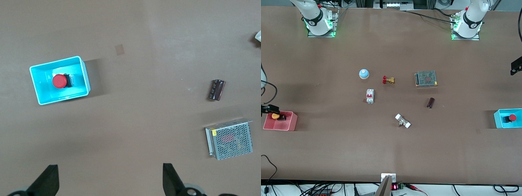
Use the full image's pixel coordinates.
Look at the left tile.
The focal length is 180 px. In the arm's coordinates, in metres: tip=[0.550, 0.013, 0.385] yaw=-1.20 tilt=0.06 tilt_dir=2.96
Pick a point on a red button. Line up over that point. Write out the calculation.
Red button: pixel (59, 81)
Going straight down, the gripper lands at: (123, 104)
Error right in the picture: about -0.168 m
Error up in the picture: about 0.076 m
Picture right, in the arm's axes = (cos(yaw), sin(yaw)) = (cos(-1.20), sin(-1.20)) = (0.362, -0.932)
Picture up, in the arm's axes = (-sin(yaw), cos(yaw)) = (0.932, 0.362)
Move = error right * picture right + error up * picture up = -0.168 * (0.362, -0.932) + 0.076 * (0.932, 0.362) = (0.010, 0.184) m
Goal = tip + move = (0.550, 0.013) + (0.010, 0.184) = (0.560, 0.197) m
Length of the move = sqrt(0.010^2 + 0.184^2) = 0.184 m
Lined up to begin with (within 0.02 m)? 0.184 >= 0.02, so no
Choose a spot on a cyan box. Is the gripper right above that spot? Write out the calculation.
Cyan box: pixel (85, 79)
Going straight down, the gripper lands at: (123, 104)
Error right in the picture: about -0.101 m
Error up in the picture: about 0.081 m
Picture right, in the arm's axes = (cos(yaw), sin(yaw)) = (cos(-1.20), sin(-1.20)) = (0.362, -0.932)
Picture up, in the arm's axes = (-sin(yaw), cos(yaw)) = (0.932, 0.362)
Move = error right * picture right + error up * picture up = -0.101 * (0.362, -0.932) + 0.081 * (0.932, 0.362) = (0.039, 0.123) m
Goal = tip + move = (0.550, 0.013) + (0.039, 0.123) = (0.589, 0.136) m
Length of the move = sqrt(0.039^2 + 0.123^2) = 0.129 m
Lined up (within 0.02 m)? 0.129 >= 0.02, so no
